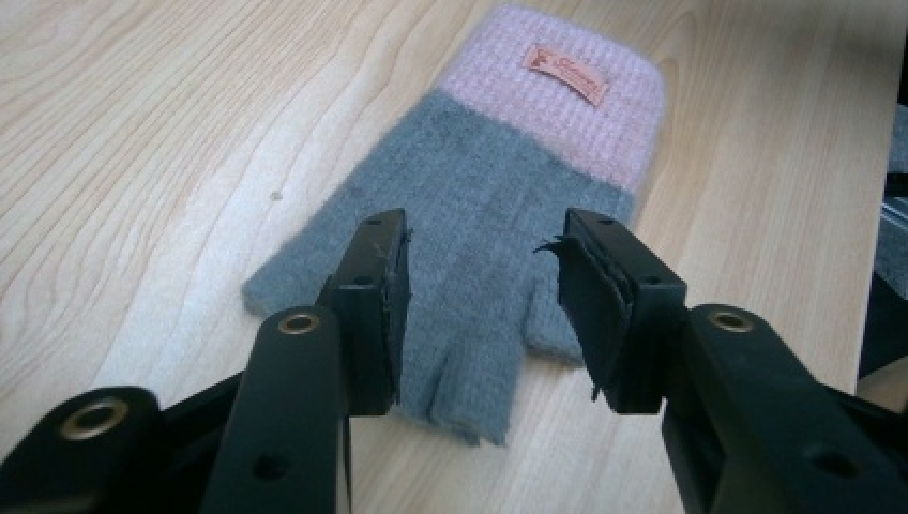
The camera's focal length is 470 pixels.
What length does the pale pink ribbed cuff have?
A: 5.1 cm B: 7.7 cm
=> B
